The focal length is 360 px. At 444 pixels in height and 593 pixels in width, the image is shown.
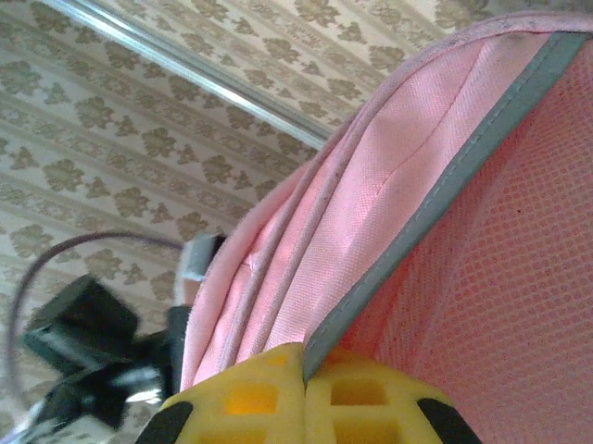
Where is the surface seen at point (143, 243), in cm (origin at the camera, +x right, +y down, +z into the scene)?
(-33.5, 4.7, 77.3)

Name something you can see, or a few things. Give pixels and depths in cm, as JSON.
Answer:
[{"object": "bag", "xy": [398, 185], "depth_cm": 9.7}]

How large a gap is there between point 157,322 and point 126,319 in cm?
54.2

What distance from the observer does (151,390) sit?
294mm

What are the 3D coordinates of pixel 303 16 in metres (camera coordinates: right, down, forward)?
(0.006, -0.302, 0.527)

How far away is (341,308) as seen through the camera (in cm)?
7.8

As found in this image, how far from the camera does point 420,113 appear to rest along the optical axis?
107mm

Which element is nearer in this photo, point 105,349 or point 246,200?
point 105,349

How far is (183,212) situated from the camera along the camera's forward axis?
0.80 m

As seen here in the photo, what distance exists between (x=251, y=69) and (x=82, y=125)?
0.36 meters

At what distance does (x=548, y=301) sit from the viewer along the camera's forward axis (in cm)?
11.1

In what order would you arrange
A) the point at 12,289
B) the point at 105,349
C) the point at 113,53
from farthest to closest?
the point at 113,53, the point at 12,289, the point at 105,349

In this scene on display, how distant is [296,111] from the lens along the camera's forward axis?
2.779ft

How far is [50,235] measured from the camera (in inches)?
27.87

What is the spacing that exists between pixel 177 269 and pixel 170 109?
35.2 cm

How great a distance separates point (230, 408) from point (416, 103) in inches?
3.76

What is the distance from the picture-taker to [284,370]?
74 mm

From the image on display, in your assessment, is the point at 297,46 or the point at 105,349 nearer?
the point at 105,349
